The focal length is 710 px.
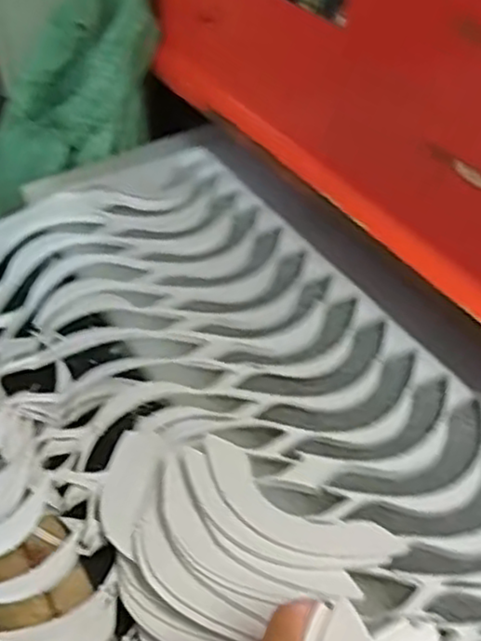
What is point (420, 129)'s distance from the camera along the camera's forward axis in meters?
0.603

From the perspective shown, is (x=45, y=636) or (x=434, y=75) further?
(x=434, y=75)

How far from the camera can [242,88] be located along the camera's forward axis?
823 millimetres

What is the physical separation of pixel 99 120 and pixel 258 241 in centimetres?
28.0

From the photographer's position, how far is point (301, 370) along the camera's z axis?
0.652m

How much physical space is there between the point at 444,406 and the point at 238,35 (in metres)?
0.452

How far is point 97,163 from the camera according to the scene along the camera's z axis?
901 mm

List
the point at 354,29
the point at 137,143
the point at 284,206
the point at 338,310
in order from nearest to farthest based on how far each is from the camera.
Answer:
the point at 354,29, the point at 338,310, the point at 284,206, the point at 137,143

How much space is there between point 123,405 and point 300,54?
373mm

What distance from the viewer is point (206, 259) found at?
0.767m

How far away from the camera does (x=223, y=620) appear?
0.467m

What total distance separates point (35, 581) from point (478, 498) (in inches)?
13.56

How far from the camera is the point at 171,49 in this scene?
905mm

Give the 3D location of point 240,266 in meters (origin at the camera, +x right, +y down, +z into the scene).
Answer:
(-0.001, -0.055, 0.760)

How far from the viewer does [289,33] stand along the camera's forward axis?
28.46 inches

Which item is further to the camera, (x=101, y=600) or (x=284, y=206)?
(x=284, y=206)

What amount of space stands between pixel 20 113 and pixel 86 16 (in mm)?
166

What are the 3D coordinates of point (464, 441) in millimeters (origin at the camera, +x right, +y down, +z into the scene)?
(185, 101, 597)

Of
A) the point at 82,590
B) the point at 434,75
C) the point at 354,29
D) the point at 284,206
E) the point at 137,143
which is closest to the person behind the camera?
the point at 82,590

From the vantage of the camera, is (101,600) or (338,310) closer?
(101,600)

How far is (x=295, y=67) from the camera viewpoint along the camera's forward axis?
0.726 meters

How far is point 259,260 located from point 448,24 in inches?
11.52

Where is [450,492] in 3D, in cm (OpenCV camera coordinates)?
(16.5, 13.7, 56.4)
